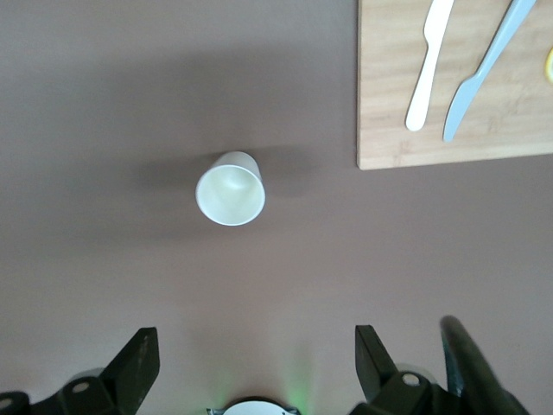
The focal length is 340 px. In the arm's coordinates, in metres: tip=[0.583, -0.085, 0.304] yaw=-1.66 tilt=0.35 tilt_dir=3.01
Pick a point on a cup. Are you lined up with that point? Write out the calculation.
Cup: at (229, 189)
Spot straight below the gripper: (270, 148)
Gap right in the image: about -0.055 m
Gap up in the image: about -0.048 m
Image right, in the arm's axes = (cos(yaw), sin(yaw)) = (cos(-1.66), sin(-1.66)) = (-0.089, -0.996)
Image up, in the arm's axes = (-sin(yaw), cos(yaw)) = (0.996, -0.089)
Move = gap right * image right + gap up * image up = -0.055 * (-0.089, -0.996) + (-0.048) * (0.996, -0.089) = (-0.043, 0.059) m
New position = tip + move = (0.583, -0.085) + (-0.043, 0.059) = (0.540, -0.026) m
Distance to move = sqrt((-0.043)^2 + 0.059^2) = 0.073 m
Lined up (within 0.02 m)? 0.073 >= 0.02, so no
